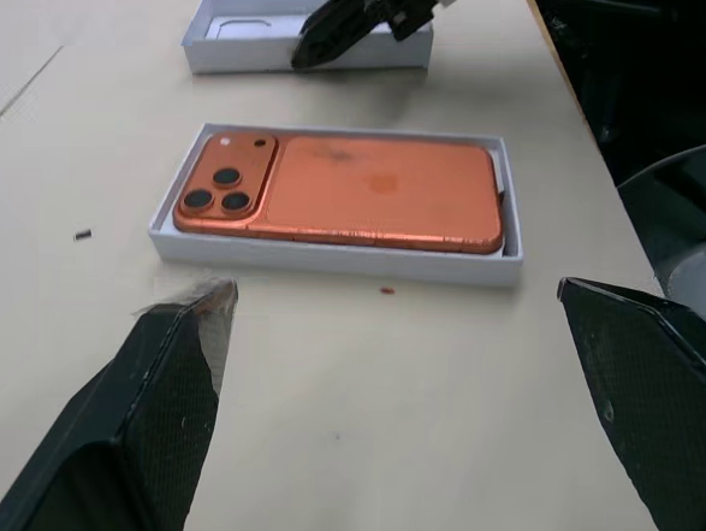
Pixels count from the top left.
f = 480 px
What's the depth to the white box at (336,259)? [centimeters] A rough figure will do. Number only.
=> 22
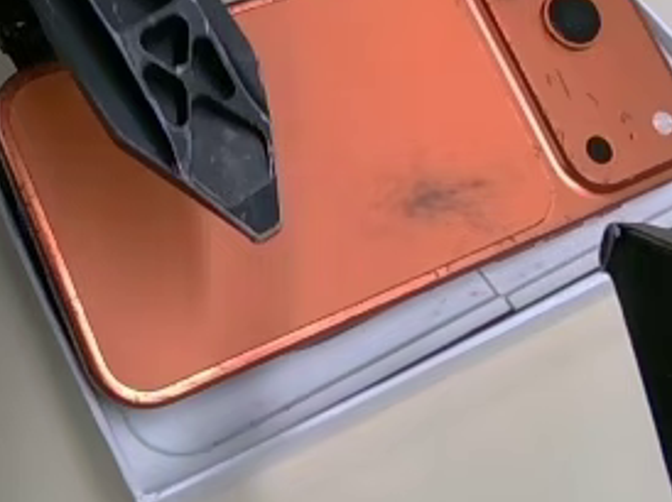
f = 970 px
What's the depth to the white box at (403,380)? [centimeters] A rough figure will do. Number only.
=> 21
